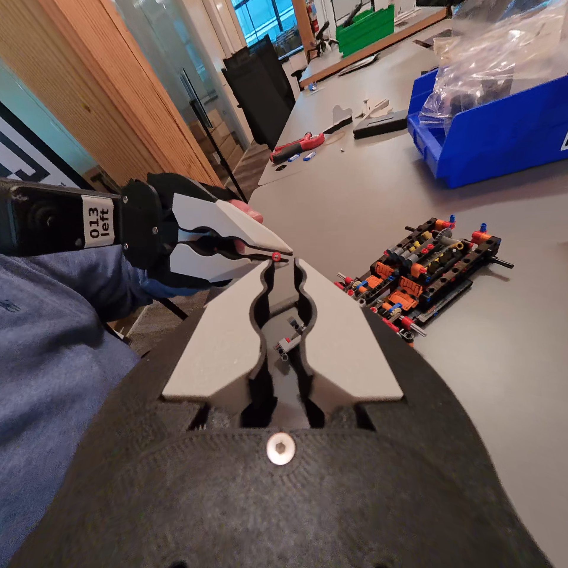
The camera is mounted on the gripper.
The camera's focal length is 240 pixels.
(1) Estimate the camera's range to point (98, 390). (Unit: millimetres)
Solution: around 272 mm
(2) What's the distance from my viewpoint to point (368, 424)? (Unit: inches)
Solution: around 2.4 in
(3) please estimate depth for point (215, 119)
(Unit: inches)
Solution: around 136.7 in
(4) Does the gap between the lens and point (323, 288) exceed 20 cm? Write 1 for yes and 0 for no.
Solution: 0
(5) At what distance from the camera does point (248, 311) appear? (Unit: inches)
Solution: around 3.6 in
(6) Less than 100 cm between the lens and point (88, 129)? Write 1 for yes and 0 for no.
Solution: 1
